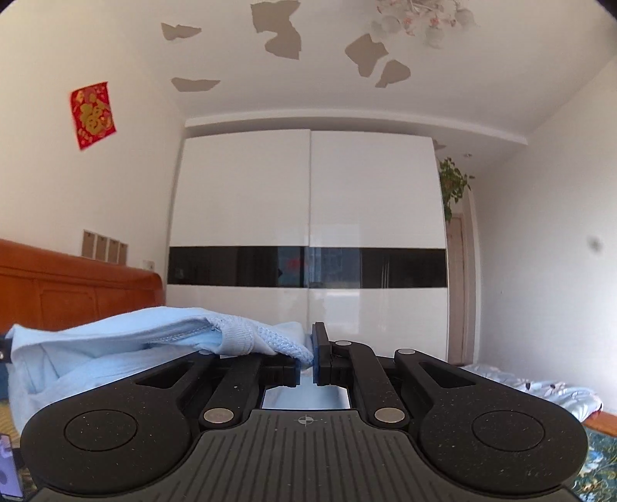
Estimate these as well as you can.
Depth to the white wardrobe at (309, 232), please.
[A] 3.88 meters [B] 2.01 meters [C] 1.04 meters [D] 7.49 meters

B

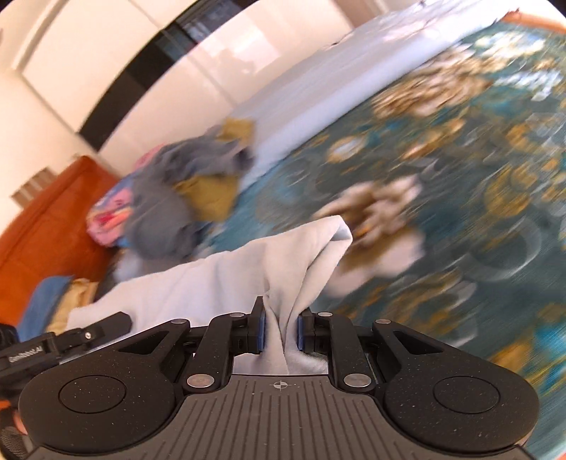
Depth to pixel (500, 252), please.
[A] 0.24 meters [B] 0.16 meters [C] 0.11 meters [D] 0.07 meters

B

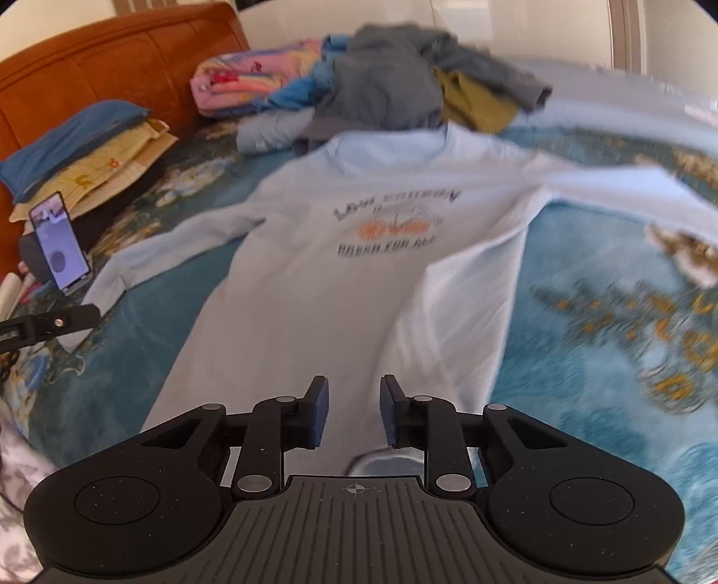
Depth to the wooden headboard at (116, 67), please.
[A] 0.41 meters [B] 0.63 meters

B

